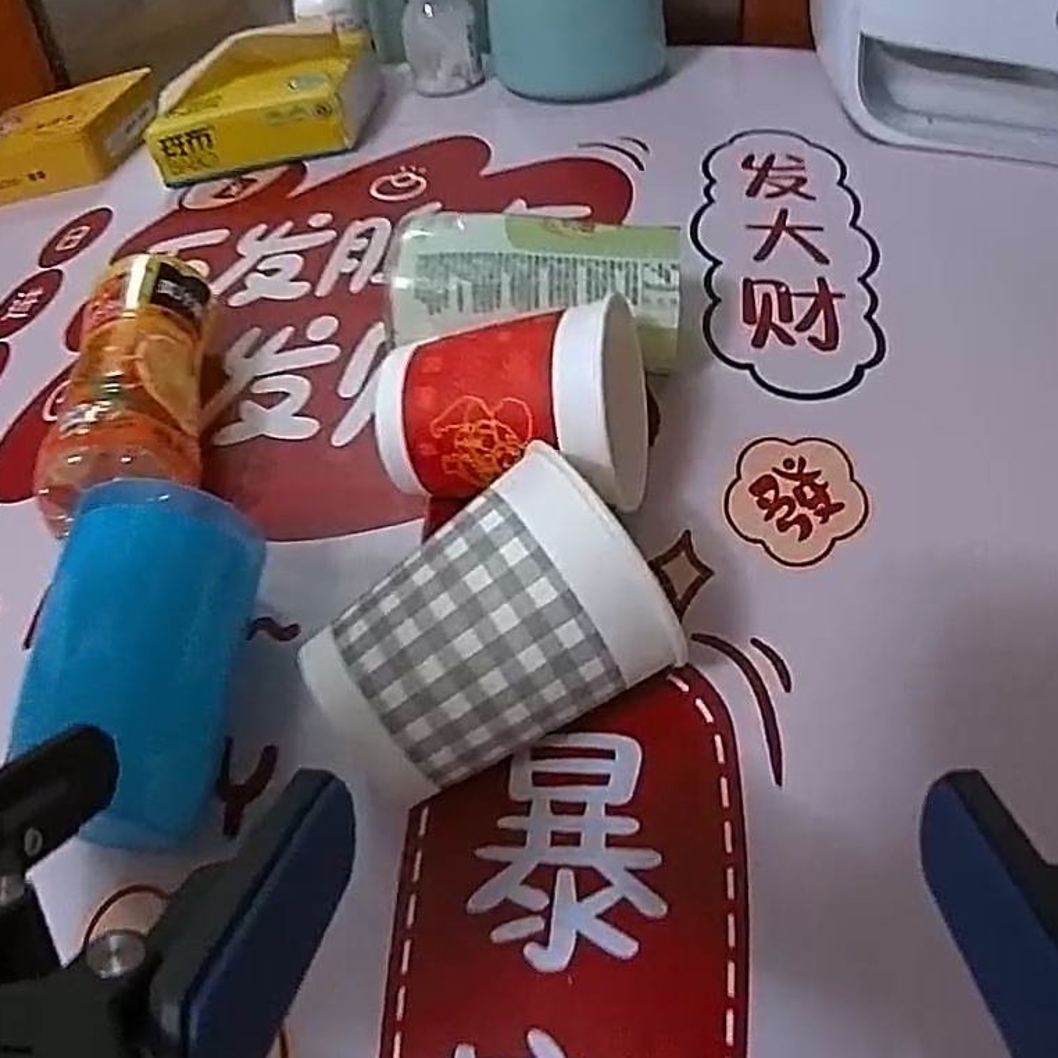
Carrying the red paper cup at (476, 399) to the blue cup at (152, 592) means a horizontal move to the left in the frame.
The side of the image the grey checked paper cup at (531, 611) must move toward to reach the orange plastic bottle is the left.
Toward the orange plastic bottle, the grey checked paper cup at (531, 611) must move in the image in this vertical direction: up.
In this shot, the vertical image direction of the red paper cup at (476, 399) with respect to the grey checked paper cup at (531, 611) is up.
